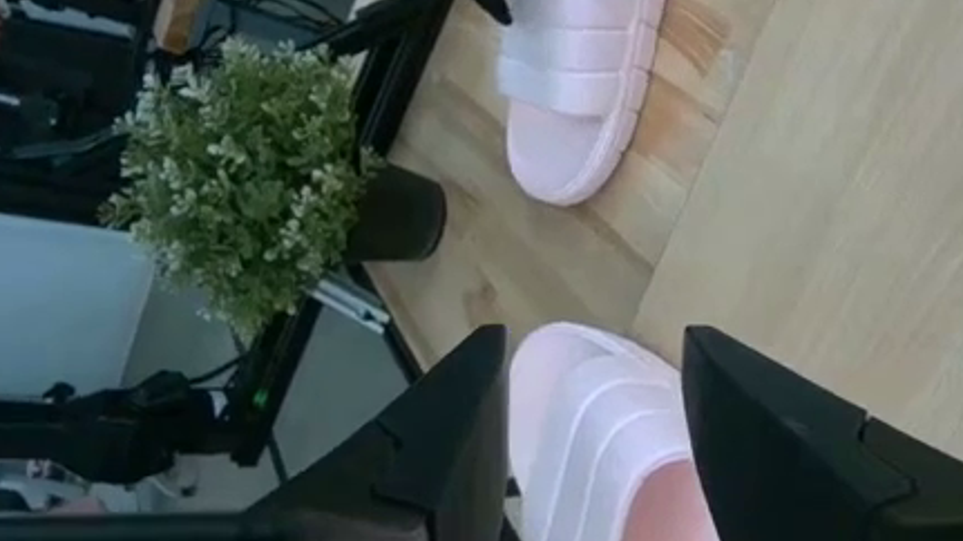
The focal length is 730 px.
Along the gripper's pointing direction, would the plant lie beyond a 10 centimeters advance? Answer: Yes.
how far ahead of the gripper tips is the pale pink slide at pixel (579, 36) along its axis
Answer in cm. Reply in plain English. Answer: In the gripper's forward direction, the gap from the tips to the pale pink slide at pixel (579, 36) measures 31 centimeters.
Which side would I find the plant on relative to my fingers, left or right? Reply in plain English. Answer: Aligning the TCP with the plant requires a shift to the left.
